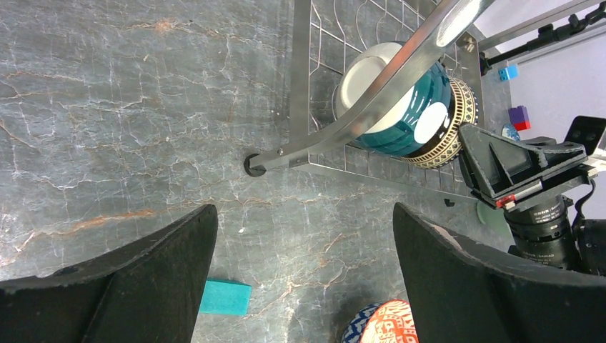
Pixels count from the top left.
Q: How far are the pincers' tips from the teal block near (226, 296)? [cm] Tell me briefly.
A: 14.8 cm.
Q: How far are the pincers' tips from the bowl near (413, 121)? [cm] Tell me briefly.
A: 16.9 cm.
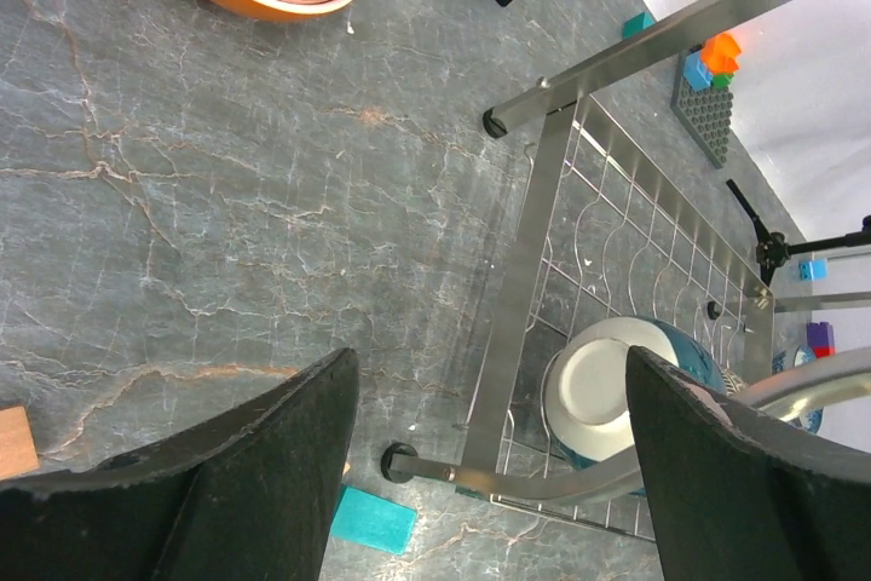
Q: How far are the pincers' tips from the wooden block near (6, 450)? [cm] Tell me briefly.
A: 18.2 cm.
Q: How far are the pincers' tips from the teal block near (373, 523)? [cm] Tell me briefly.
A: 17.8 cm.
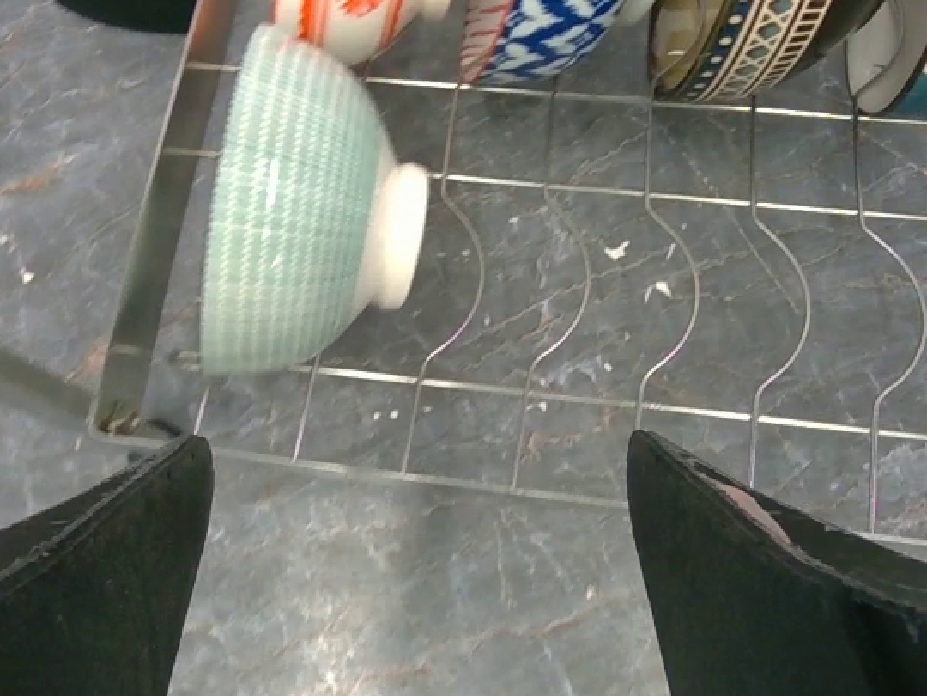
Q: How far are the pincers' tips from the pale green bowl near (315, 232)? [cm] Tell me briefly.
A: 8.0 cm.
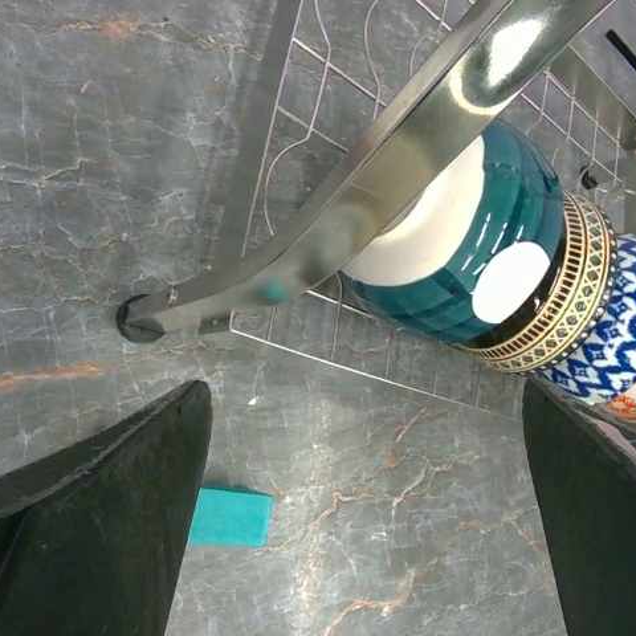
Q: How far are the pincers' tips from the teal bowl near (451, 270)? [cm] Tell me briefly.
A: 10.3 cm.
